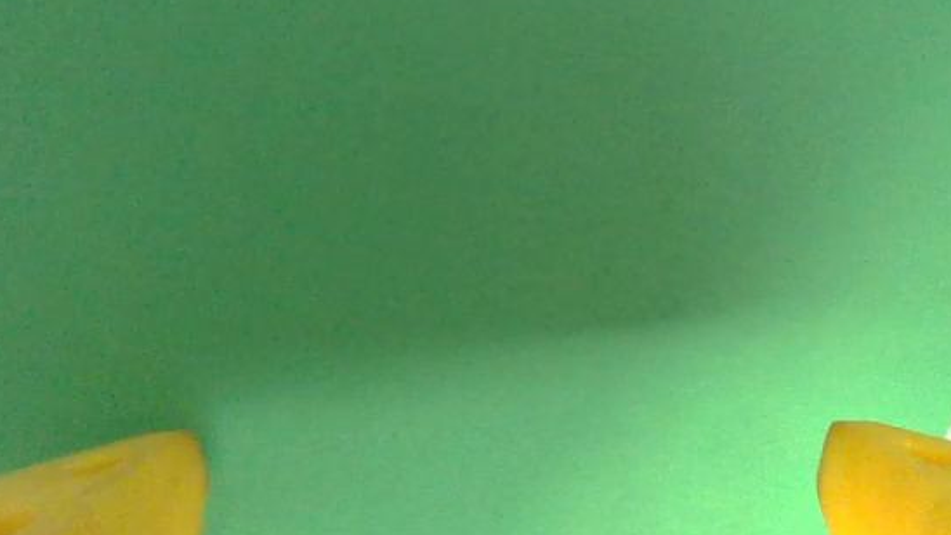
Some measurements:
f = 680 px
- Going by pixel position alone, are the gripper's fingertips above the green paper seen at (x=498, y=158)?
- Nope.
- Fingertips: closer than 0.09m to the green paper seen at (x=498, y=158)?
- Yep.
